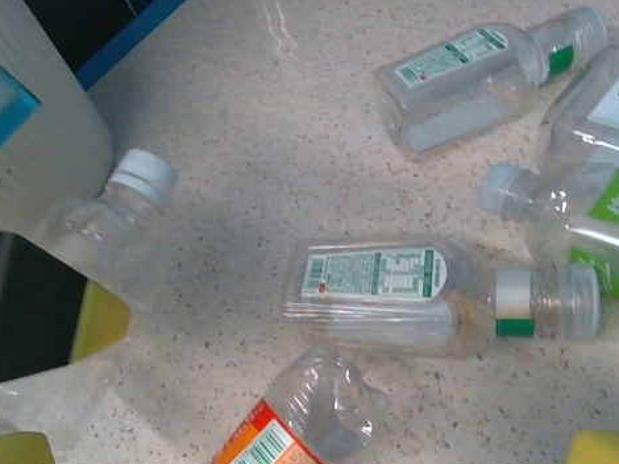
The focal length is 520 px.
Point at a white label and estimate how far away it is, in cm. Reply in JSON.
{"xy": [484, 42], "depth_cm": 35.0}
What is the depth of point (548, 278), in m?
0.259
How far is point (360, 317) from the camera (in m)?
0.272
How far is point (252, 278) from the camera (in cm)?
37.5
